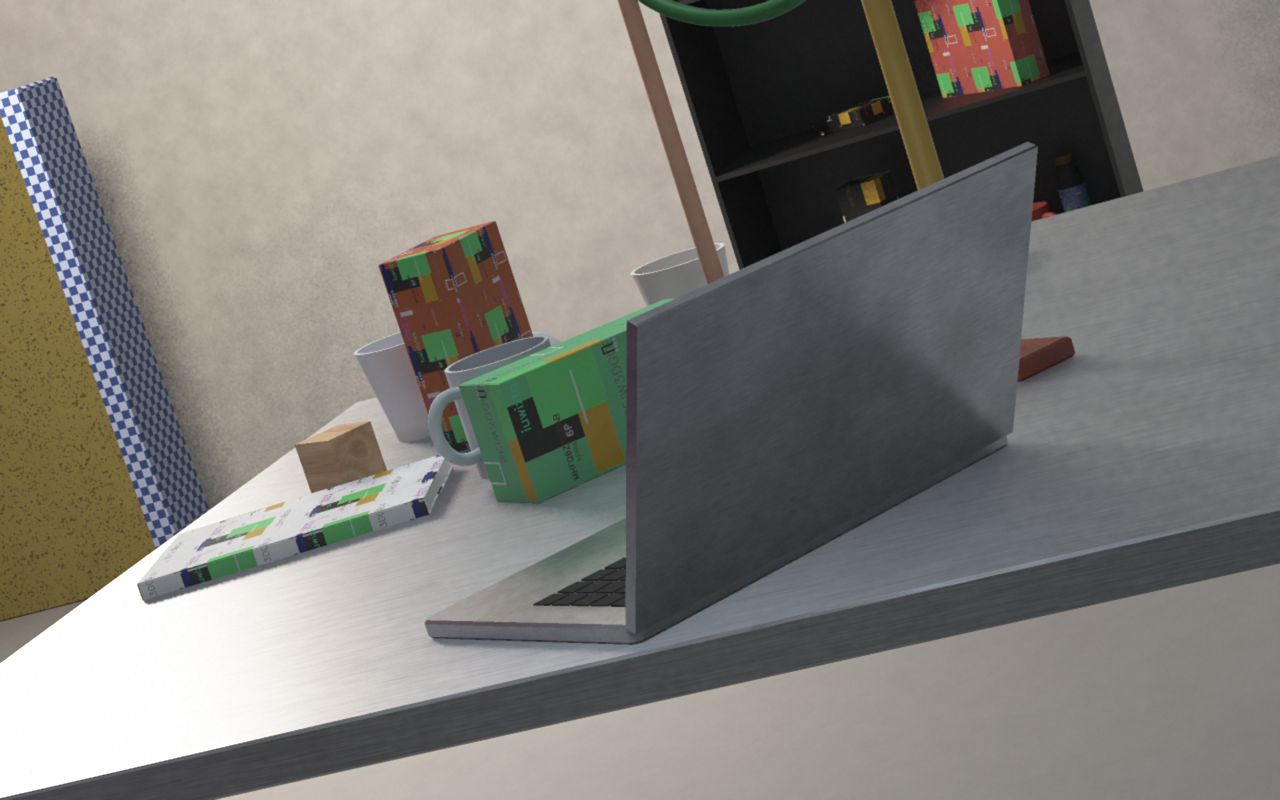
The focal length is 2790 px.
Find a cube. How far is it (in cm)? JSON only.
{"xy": [340, 455], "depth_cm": 226.6}
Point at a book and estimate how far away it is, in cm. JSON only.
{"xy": [297, 526], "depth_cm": 212.1}
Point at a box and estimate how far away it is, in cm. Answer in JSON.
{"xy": [453, 308], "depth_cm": 225.4}
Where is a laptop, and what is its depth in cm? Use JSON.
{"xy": [793, 410], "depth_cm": 155.4}
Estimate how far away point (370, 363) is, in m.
2.40
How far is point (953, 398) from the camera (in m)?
1.66
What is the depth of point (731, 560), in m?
1.57
